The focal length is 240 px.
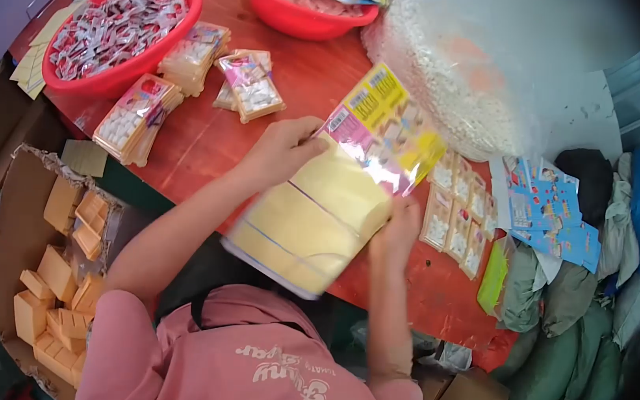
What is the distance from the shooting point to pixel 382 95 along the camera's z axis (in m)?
0.294

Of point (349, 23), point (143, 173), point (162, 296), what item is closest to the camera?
point (143, 173)

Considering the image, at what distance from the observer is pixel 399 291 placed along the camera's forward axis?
0.318 m

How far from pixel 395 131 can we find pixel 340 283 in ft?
0.843

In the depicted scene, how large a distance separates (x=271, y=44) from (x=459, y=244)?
2.033ft

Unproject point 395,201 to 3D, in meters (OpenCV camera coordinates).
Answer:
(0.115, 0.003, 0.355)

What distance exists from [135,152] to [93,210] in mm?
239

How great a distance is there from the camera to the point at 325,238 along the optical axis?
34.3cm

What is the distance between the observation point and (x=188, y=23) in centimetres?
24.7

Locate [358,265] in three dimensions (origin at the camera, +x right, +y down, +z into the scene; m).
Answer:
(0.066, 0.111, 0.393)

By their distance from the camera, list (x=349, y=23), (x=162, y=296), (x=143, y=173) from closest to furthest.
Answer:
(x=143, y=173)
(x=162, y=296)
(x=349, y=23)

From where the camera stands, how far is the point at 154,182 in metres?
0.303

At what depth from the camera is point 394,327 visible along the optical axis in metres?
0.315

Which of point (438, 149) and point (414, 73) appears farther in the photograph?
point (414, 73)

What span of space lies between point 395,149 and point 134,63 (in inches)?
15.72

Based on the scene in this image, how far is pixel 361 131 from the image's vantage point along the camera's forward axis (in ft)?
1.014

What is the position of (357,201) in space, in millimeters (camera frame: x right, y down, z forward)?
(54, 2, 341)

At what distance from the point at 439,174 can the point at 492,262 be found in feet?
1.067

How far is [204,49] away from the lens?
29.3cm

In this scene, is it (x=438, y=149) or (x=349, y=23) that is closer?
(x=438, y=149)

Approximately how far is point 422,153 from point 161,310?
51.6 cm

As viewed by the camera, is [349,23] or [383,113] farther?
[349,23]

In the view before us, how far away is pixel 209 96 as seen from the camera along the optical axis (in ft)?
1.177
